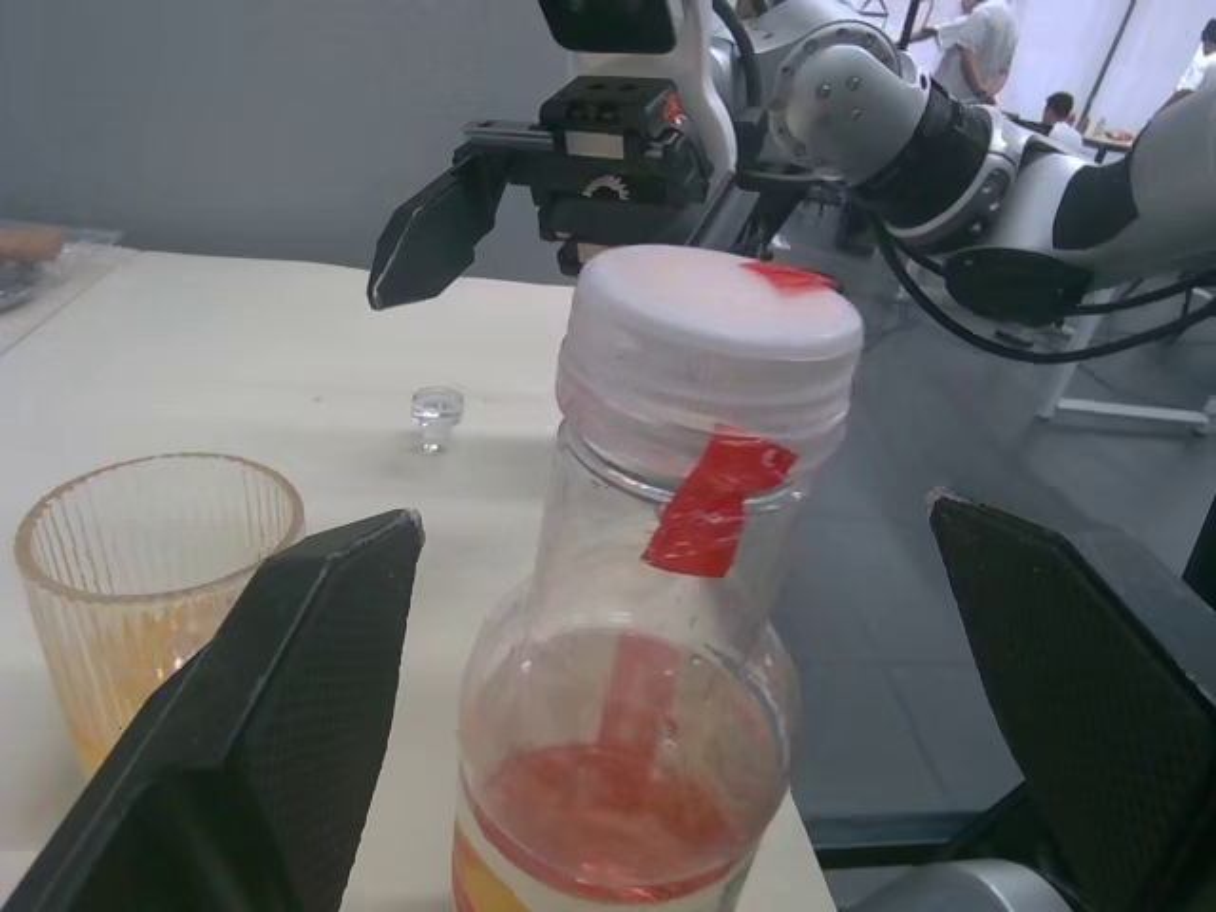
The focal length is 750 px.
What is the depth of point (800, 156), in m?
0.330
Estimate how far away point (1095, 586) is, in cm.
7.0
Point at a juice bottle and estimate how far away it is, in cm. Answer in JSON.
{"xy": [686, 428], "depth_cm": 8.6}
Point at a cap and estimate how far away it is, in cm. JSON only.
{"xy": [690, 346], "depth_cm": 8.2}
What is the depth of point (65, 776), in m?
0.228
